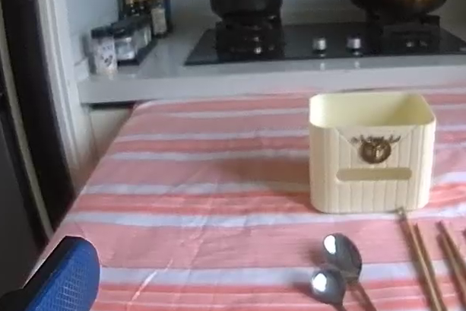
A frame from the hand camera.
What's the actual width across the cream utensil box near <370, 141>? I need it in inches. 6.1in
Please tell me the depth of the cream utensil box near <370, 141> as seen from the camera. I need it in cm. 56.7cm
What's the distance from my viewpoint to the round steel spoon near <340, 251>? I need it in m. 0.504m
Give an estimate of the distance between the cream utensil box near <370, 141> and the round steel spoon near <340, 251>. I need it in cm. 14.0cm
